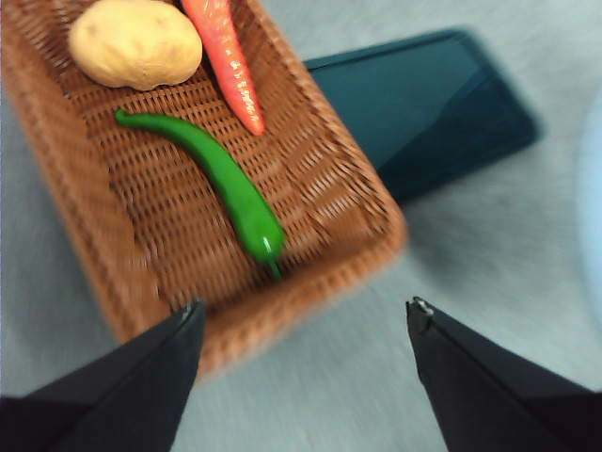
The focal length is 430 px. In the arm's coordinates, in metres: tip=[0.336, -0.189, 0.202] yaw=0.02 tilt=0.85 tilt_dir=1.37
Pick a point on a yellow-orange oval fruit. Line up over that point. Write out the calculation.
Yellow-orange oval fruit: at (137, 42)
Where the gripper would land: (243, 384)
Offset right in the image: about -0.098 m
Offset up in the image: about 0.220 m
Image right, in the arm's axes = (cos(yaw), sin(yaw)) = (cos(0.02), sin(0.02)) = (1.000, 0.020)
Image up, in the arm's axes = (-sin(yaw), cos(yaw)) = (-0.020, 1.000)
Move = offset right * image right + offset up * image up = -0.098 * (1.000, 0.020) + 0.220 * (-0.020, 1.000) = (-0.102, 0.218) m
Target = tip + move = (0.336, -0.189) + (-0.102, 0.218) = (0.234, 0.029) m
Distance to move = sqrt((-0.102)^2 + 0.218^2) = 0.241 m
Lined up to begin with (within 0.02 m)? 0.241 >= 0.02, so no
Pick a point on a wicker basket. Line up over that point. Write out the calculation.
Wicker basket: at (84, 217)
Where the gripper would land: (243, 384)
Offset right in the image: about -0.104 m
Offset up in the image: about 0.080 m
Image right, in the arm's axes = (cos(yaw), sin(yaw)) = (cos(0.02), sin(0.02)) = (1.000, 0.020)
Image up, in the arm's axes = (-sin(yaw), cos(yaw)) = (-0.020, 1.000)
Move = offset right * image right + offset up * image up = -0.104 * (1.000, 0.020) + 0.080 * (-0.020, 1.000) = (-0.106, 0.078) m
Target = tip + move = (0.336, -0.189) + (-0.106, 0.078) = (0.230, -0.111) m
Distance to move = sqrt((-0.106)^2 + 0.078^2) = 0.132 m
Lined up to begin with (within 0.02 m)? 0.132 >= 0.02, so no
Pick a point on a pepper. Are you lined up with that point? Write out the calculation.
Pepper: at (227, 183)
Where the gripper would land: (243, 384)
Offset right in the image: about -0.025 m
Offset up in the image: about 0.131 m
Image right, in the arm's axes = (cos(yaw), sin(yaw)) = (cos(0.02), sin(0.02)) = (1.000, 0.020)
Image up, in the arm's axes = (-sin(yaw), cos(yaw)) = (-0.020, 1.000)
Move = offset right * image right + offset up * image up = -0.025 * (1.000, 0.020) + 0.131 * (-0.020, 1.000) = (-0.028, 0.131) m
Target = tip + move = (0.336, -0.189) + (-0.028, 0.131) = (0.308, -0.058) m
Distance to move = sqrt((-0.028)^2 + 0.131^2) = 0.134 m
Lined up (within 0.02 m)? 0.134 >= 0.02, so no
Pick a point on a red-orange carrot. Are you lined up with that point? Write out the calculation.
Red-orange carrot: at (230, 66)
Where the gripper would land: (243, 384)
Offset right in the image: about -0.031 m
Offset up in the image: about 0.233 m
Image right, in the arm's axes = (cos(yaw), sin(yaw)) = (cos(0.02), sin(0.02)) = (1.000, 0.020)
Image up, in the arm's axes = (-sin(yaw), cos(yaw)) = (-0.020, 1.000)
Move = offset right * image right + offset up * image up = -0.031 * (1.000, 0.020) + 0.233 * (-0.020, 1.000) = (-0.036, 0.232) m
Target = tip + move = (0.336, -0.189) + (-0.036, 0.232) = (0.300, 0.043) m
Distance to move = sqrt((-0.036)^2 + 0.232^2) = 0.235 m
Lined up (within 0.02 m)? 0.235 >= 0.02, so no
